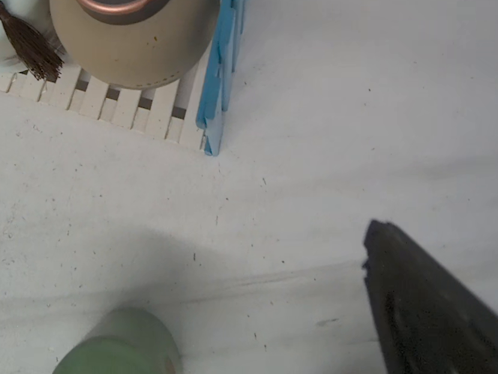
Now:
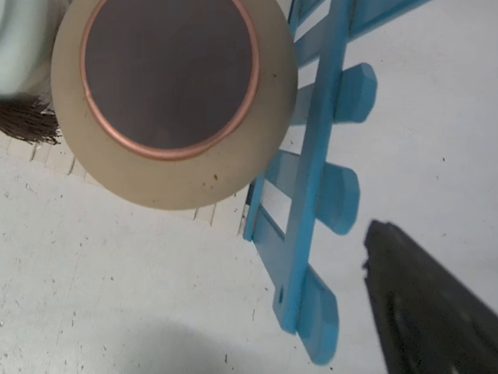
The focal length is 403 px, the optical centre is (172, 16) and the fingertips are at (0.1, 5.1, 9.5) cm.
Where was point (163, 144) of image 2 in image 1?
[115, 1]
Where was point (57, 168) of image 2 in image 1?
[58, 105]
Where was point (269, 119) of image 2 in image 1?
[189, 1]
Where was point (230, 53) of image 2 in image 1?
out of view
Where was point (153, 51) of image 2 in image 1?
out of view
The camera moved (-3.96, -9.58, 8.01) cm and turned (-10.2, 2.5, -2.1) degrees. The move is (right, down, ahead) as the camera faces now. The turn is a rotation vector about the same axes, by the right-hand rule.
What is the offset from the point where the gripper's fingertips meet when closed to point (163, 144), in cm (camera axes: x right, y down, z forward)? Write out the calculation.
Match in image 1: (115, 1)
Lens distortion: small
Without the rotation = (115, 1) rotated by (10.2, -2.5, 2.1) degrees = (97, -75)
Shift in y = -75 - 144 = -219 px
Pixels from centre = -75 - 16 = -91 px
Depth = (focal length * move down - pixels from centre * move ahead) / shift = (403 * (-9.58) - (-91) * 8.01) / (-219) = (-3860.74 - (-728.91)) / (-219) = -3131.83 / (-219) = 14.3 cm
Right of the camera ≈ -0.3 cm
Down from the camera ≈ 4.2 cm
Offset = (right, down, depth) - fingertips = (-0.3, 4.2, 14.3) - (0.1, 5.1, 9.5) = (-0.4, -0.9, 4.8) cm
Between the fingers? no
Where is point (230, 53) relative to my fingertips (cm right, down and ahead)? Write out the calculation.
Match in image 1: out of view, so can't triangulate
Depth ≈ 15.9 cm
Right of the camera = (x - centre x) * depth / focal length = (230 - 172) * 15.9 / 403 = 2.3 cm
Down from the camera = (y - centre y) * depth / focal length = (53 - 16) * 15.9 / 403 = 1.5 cm
Offset = (right, down, depth) - fingertips = (2.3, 1.5, 15.9) - (0.1, 5.1, 9.5) = (2.2, -3.6, 6.4) cm
Between the fingers? no
